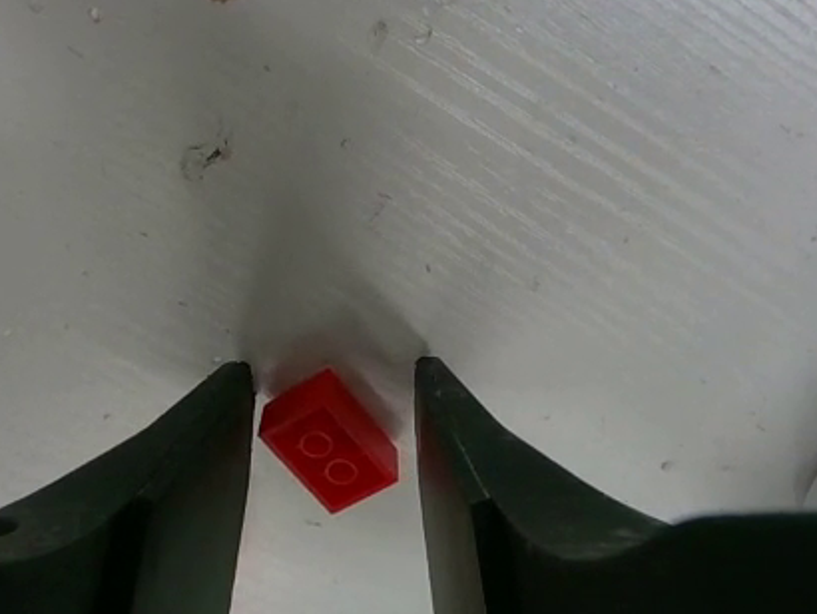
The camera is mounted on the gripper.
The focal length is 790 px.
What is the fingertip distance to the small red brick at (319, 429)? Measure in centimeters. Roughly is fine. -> Around 1 cm, I'd say.
